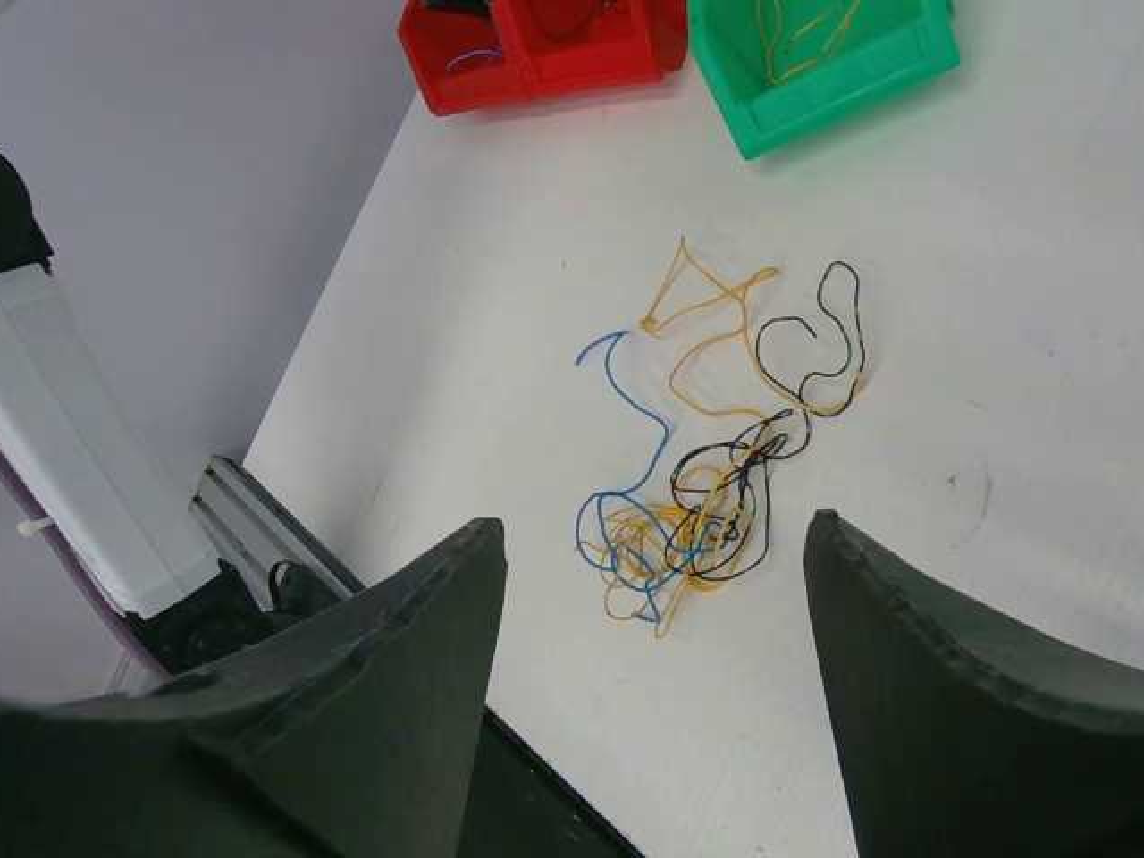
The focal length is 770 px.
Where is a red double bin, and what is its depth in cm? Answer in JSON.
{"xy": [556, 45], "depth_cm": 55.4}
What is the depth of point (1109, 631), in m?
0.300
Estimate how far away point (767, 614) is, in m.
0.382
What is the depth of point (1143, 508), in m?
0.304
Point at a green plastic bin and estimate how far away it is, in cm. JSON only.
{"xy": [883, 45], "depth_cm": 37.6}
